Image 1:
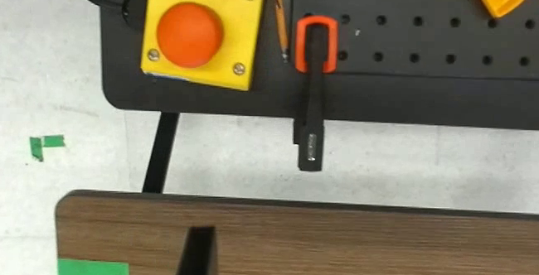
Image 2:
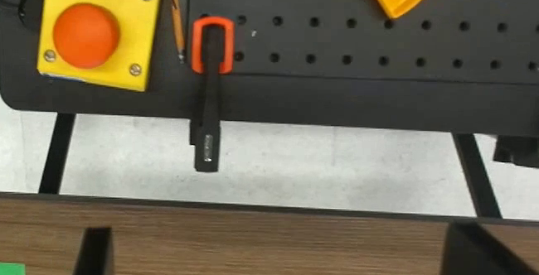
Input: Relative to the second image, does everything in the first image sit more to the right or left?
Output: right
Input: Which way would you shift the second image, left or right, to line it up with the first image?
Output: right
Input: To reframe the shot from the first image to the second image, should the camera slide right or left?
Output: right
